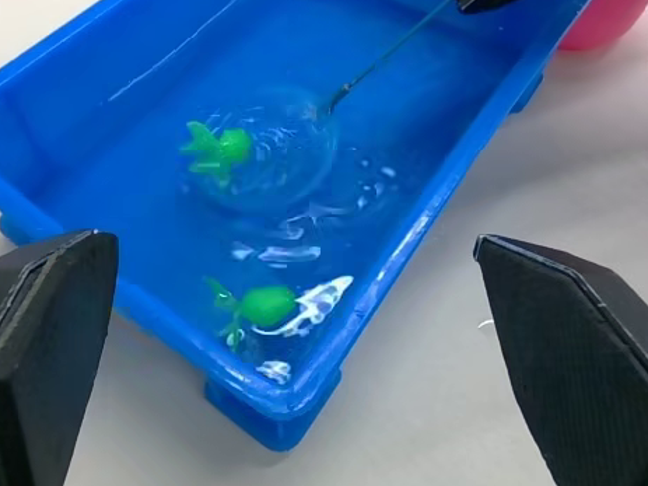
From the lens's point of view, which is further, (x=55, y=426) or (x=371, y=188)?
(x=371, y=188)

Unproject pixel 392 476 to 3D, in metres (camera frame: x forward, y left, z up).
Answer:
(0.237, -0.028, -0.097)

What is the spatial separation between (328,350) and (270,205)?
0.11m

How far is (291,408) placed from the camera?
6.93 inches

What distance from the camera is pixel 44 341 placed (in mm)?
63

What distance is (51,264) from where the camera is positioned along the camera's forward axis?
0.232 ft

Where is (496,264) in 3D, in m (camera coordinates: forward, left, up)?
(0.096, -0.029, -0.003)

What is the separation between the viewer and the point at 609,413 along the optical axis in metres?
0.07

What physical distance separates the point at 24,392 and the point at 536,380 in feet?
0.23

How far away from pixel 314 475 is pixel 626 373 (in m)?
0.19

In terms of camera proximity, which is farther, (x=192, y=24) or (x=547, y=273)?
(x=192, y=24)

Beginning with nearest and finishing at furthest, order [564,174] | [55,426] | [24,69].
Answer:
[55,426], [24,69], [564,174]

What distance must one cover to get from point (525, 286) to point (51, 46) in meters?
0.24

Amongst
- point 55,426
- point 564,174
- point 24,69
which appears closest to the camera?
point 55,426

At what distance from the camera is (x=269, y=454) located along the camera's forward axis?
0.769 feet

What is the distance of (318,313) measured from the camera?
0.825 ft

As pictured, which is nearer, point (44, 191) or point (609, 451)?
point (609, 451)

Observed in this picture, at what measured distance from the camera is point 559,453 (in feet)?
0.26

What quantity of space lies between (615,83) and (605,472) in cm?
36.6

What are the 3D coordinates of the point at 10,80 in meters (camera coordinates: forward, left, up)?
(0.228, 0.138, 0.071)

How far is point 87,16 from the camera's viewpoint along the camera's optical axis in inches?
9.81

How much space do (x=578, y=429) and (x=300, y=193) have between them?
8.64 inches

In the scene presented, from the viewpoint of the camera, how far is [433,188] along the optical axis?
0.22m
